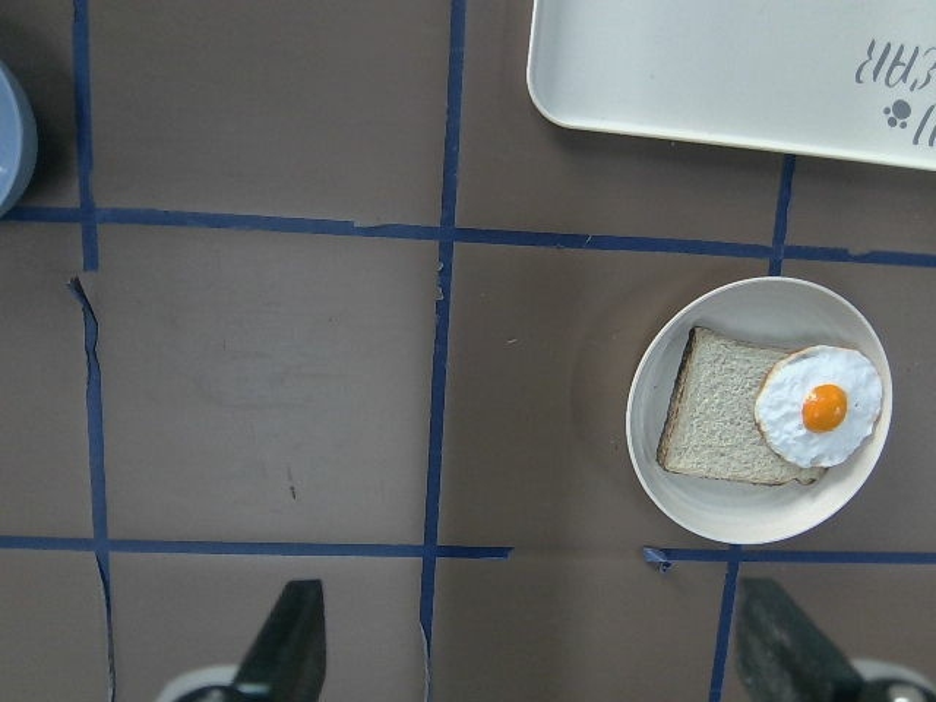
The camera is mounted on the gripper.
**Please estimate how far the plate at (787, 313) lies ahead of the gripper tips along its pointing axis.**
About 34.2 centimeters.

**I want to point straight at the plate at (787, 313). In my camera view, up or down?**
Up.

**How far is the plate at (787, 313) displaced sideways from the gripper fingers?**
Right: 21.4 centimeters.

